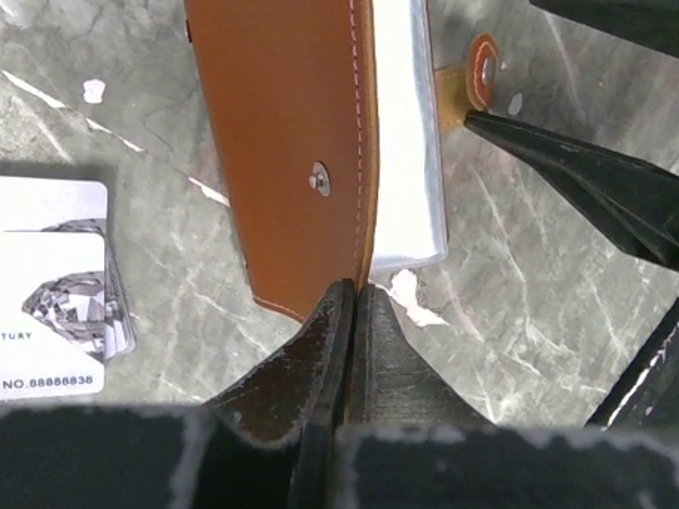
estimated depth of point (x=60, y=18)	18.2 cm
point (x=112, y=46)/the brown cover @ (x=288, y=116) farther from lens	Point (x=112, y=46)
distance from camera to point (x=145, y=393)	23.1 cm
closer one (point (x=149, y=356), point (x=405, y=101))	Point (x=405, y=101)
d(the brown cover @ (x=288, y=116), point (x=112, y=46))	6.4 cm
